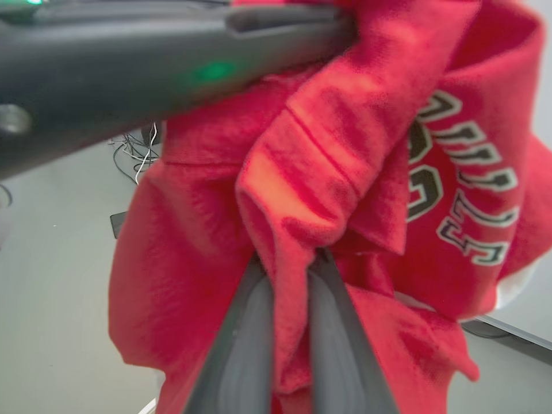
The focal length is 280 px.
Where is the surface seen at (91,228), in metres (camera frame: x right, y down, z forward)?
(-0.644, 0.076, 1.011)

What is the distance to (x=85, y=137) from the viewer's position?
68 mm

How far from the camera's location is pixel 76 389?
55.1cm

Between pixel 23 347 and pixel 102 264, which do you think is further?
pixel 102 264

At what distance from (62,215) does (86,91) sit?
4.178 ft

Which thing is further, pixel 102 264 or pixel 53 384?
pixel 102 264

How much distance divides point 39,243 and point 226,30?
45.80 inches

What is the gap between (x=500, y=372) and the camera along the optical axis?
0.570m

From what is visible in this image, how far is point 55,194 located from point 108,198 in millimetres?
249

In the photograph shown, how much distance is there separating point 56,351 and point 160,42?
31.50 inches

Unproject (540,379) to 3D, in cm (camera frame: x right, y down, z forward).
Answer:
(58.0, 38.1, 55.1)

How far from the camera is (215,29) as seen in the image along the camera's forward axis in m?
0.063

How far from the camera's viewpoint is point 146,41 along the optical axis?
60 mm

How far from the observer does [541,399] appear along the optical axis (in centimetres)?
51.6

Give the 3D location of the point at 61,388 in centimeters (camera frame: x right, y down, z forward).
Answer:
(-41.8, 35.5, 55.0)

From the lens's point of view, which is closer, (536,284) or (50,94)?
(50,94)

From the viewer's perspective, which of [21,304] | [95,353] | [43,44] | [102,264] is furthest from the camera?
[102,264]

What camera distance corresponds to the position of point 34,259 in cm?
86.9

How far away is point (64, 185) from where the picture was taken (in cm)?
128.4

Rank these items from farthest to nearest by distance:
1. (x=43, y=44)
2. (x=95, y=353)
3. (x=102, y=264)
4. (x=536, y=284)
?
1. (x=102, y=264)
2. (x=95, y=353)
3. (x=536, y=284)
4. (x=43, y=44)

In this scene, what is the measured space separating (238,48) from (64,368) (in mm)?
771

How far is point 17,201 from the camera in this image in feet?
3.807
